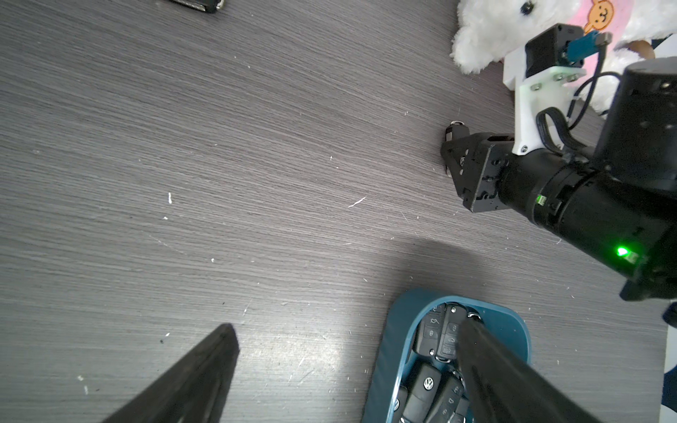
TCP to the black car key near <424, 385> along tool axis = 9.2 cm
TCP lateral offset to the black car key near <424, 385> = right by 9.3 cm
